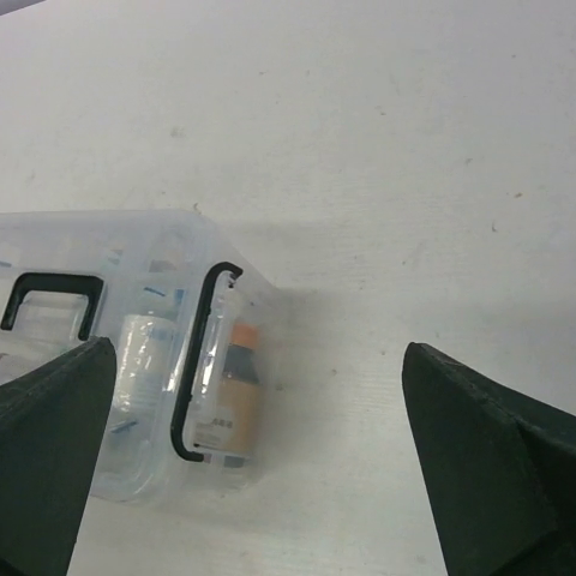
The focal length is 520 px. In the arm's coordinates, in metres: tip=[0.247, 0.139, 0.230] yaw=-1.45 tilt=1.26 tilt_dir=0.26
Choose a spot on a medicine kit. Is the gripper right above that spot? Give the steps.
Medicine kit: pixel (127, 276)
Going straight down, the gripper lands at: (403, 426)
Error right in the image ≈ -0.134 m
Error up in the image ≈ 0.083 m
Image right, in the arm's axes = (cos(yaw), sin(yaw)) = (cos(-1.45), sin(-1.45)) = (0.121, -0.993)
Image up, in the arm's axes = (-sin(yaw), cos(yaw)) = (0.993, 0.121)
Move = error right × image right + error up × image up = -0.134 × (0.121, -0.993) + 0.083 × (0.993, 0.121) = (0.066, 0.143) m
New position = tip + move = (0.247, 0.139) + (0.066, 0.143) = (0.313, 0.282) m
Distance to move = √(0.066² + 0.143²) = 0.157 m
Lined up (within 0.02 m)? 0.157 ≥ 0.02, so no
